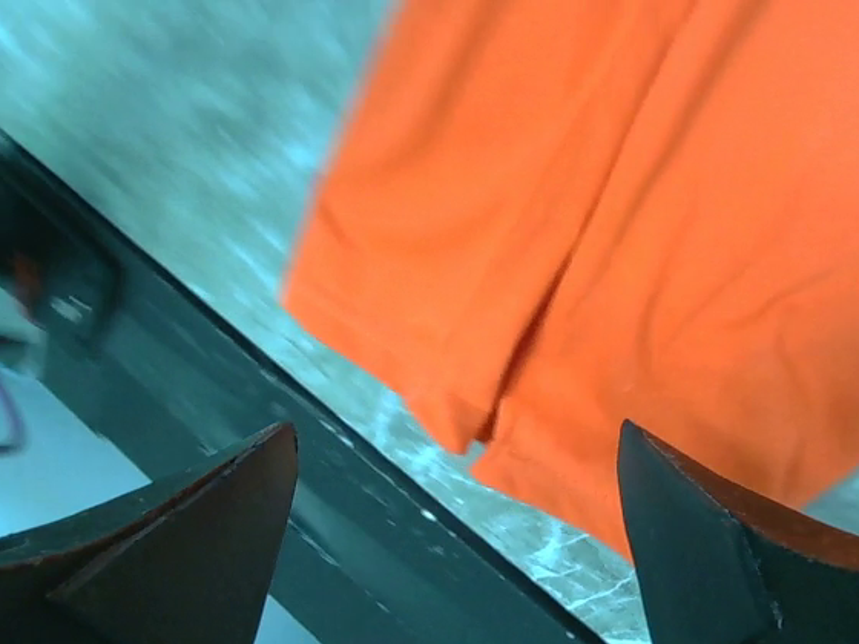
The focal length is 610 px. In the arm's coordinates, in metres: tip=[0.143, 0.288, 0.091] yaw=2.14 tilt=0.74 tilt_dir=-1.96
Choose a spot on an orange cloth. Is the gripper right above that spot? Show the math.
Orange cloth: pixel (666, 215)
Going straight down, the gripper lands at: (563, 360)
Offset right in the picture ≈ 0.031 m
Offset up in the picture ≈ 0.051 m
Picture right, in the arm's axes = (cos(yaw), sin(yaw)) = (cos(2.14), sin(2.14)) = (-0.539, 0.842)
Picture up, in the arm's axes = (-sin(yaw), cos(yaw)) = (-0.842, -0.539)
Move = offset right * picture right + offset up * picture up = 0.031 * (-0.539, 0.842) + 0.051 * (-0.842, -0.539) = (-0.060, -0.001) m
Goal = tip + move = (0.143, 0.288) + (-0.060, -0.001) = (0.083, 0.287) m
Distance to move = sqrt((-0.060)^2 + (-0.001)^2) = 0.060 m
Lined up (within 0.02 m)? 0.060 >= 0.02, so no
